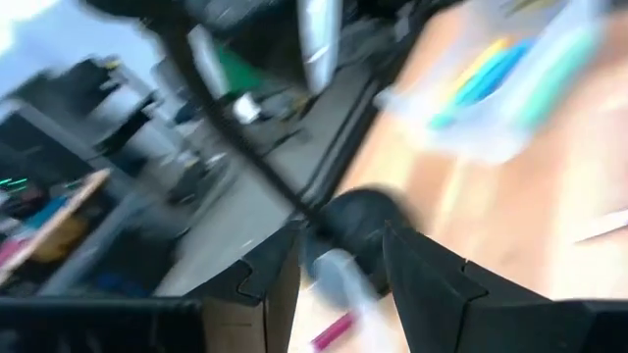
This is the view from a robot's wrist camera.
From fingertips to the pink marker, what's the distance? [cm] Just the number. -> 20.1
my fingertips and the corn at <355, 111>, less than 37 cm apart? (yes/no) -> not in the image
